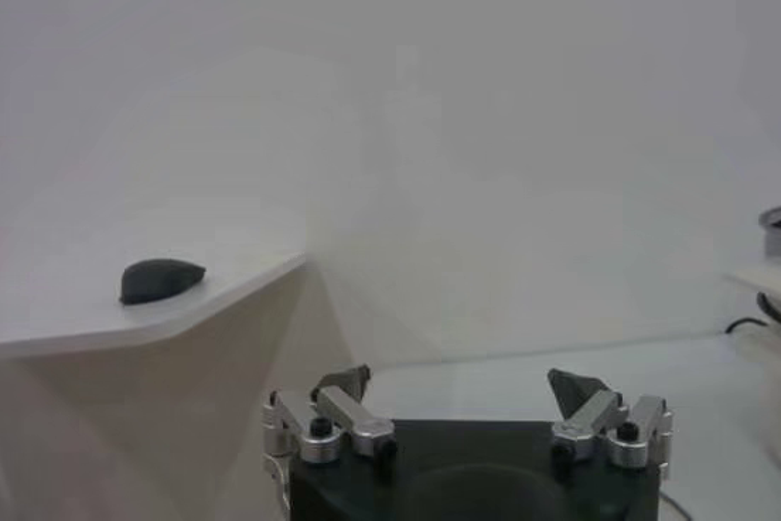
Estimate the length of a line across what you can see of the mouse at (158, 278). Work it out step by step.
Physical size ~ 9.2 cm
Endpoints: (122, 285), (205, 271)
Size in the image = sqrt((205 - 122)**2 + (285 - 271)**2) = 84 px
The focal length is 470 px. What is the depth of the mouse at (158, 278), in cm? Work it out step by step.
Depth = focal length * physical size / size in the image = 470 * 9.2 / 84 = 51.5 cm
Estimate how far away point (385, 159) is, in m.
0.674
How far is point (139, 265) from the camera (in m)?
0.494
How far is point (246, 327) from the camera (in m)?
0.747
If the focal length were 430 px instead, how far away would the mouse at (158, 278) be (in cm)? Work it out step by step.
Depth = focal length * physical size / size in the image = 430 * 9.2 / 84 = 47.1 cm
